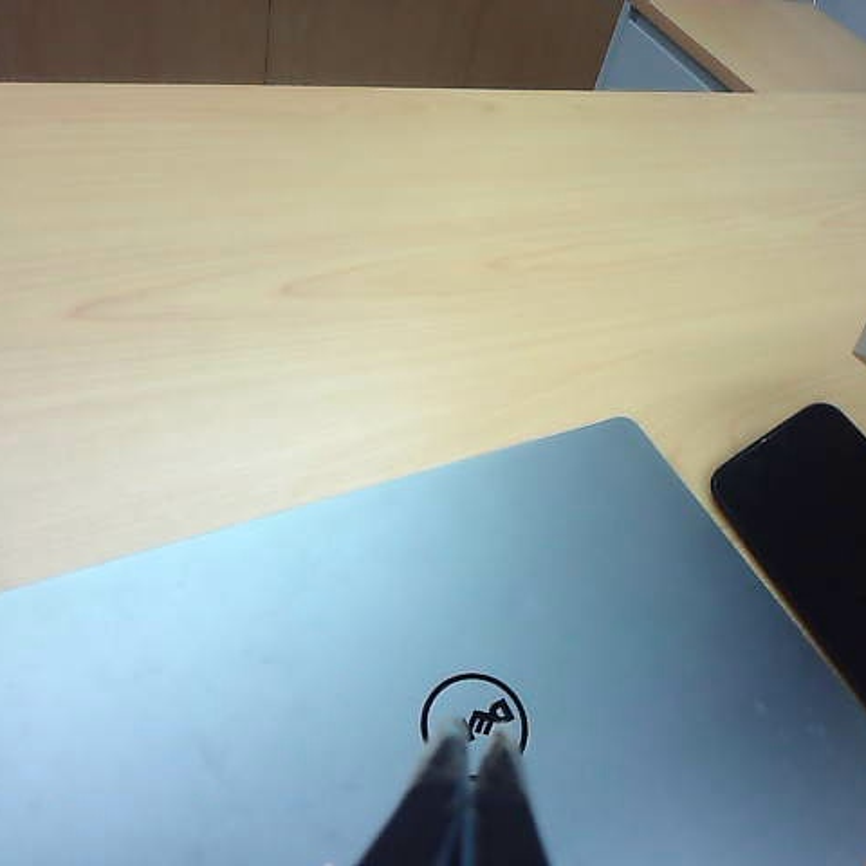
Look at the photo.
### is the gripper right of the phone seen at <845, 542>
Return JSON.
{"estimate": false}

### How far in front of the tool tip does the phone seen at <845, 542> sit along the gripper's pointing direction, ignoring sideways offset? Give it in cm. Return JSON.
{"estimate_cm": 27.7}

